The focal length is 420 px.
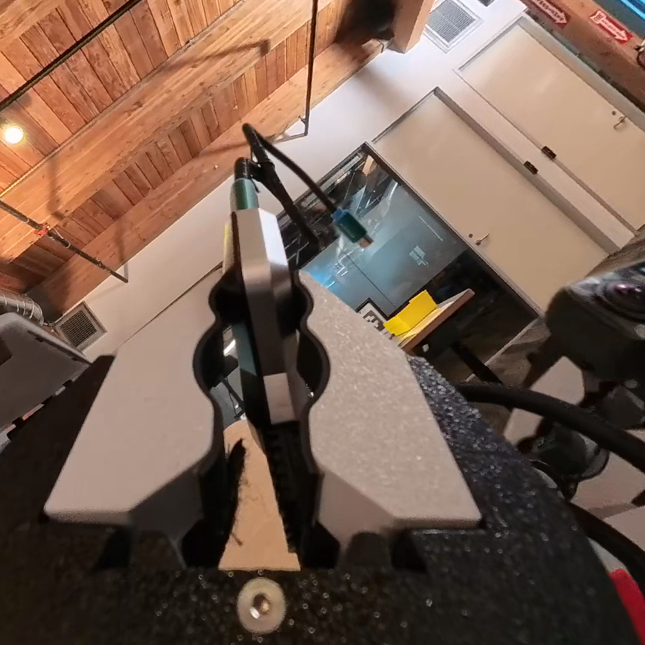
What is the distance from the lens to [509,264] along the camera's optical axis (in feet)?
14.58

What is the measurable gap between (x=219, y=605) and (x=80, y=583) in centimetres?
1.8

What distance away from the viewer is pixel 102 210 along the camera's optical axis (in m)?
3.66

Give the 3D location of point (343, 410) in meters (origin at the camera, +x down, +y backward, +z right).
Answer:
(0.017, -0.083, 0.003)

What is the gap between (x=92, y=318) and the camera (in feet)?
12.72

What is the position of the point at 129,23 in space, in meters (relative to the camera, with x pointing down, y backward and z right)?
(-1.924, -2.472, -1.252)

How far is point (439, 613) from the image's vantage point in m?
0.05

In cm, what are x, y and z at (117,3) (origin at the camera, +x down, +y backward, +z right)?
(-193.1, -231.5, -125.3)

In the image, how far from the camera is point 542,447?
11.12 inches

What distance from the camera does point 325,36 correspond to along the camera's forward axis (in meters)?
4.24

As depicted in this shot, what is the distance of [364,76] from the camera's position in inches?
178.63

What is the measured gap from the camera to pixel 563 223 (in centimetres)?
454.6

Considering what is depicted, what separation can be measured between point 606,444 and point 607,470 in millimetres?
175

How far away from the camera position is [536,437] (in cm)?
29.9
